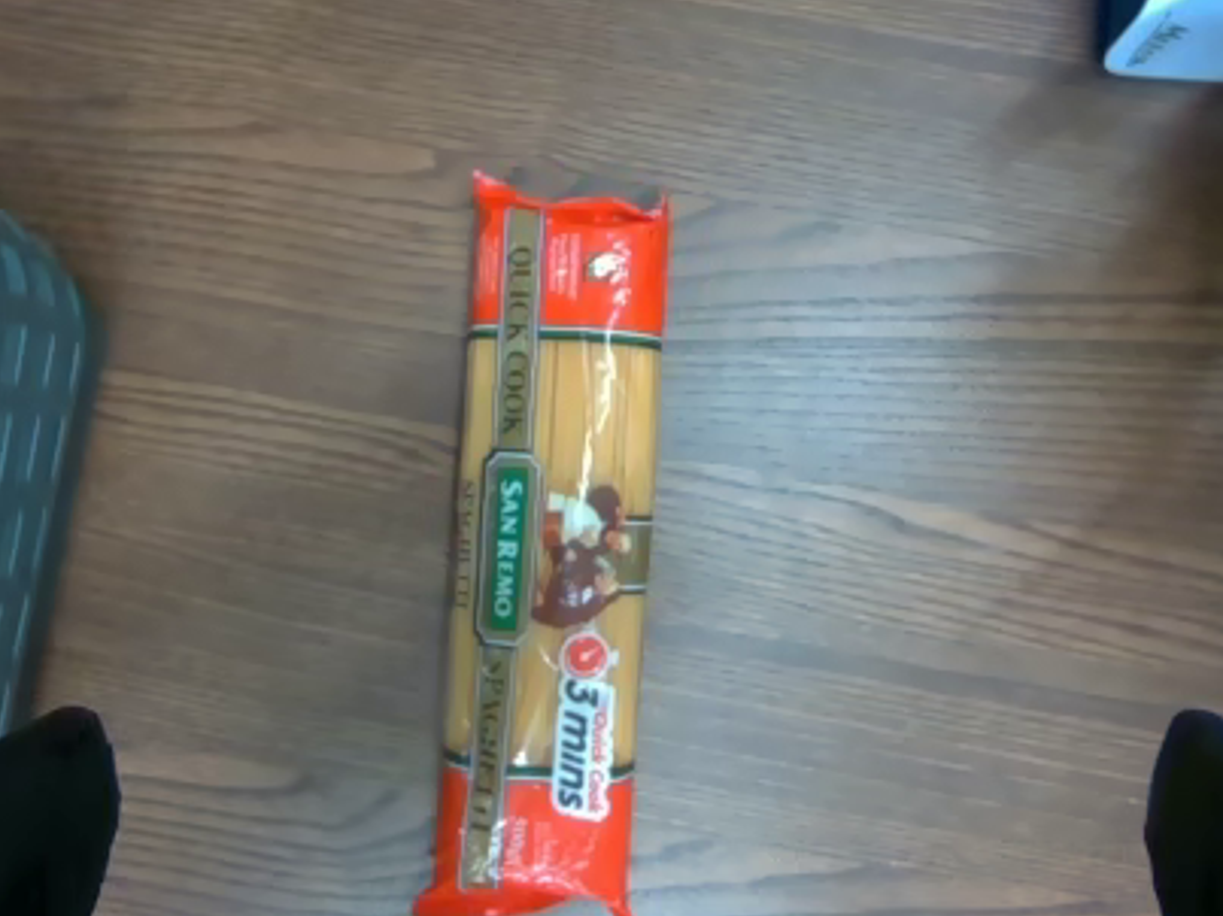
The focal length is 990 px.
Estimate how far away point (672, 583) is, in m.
0.443
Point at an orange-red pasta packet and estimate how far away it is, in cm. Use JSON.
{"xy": [569, 289], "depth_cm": 41.8}
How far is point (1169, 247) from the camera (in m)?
0.453
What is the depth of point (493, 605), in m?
0.411
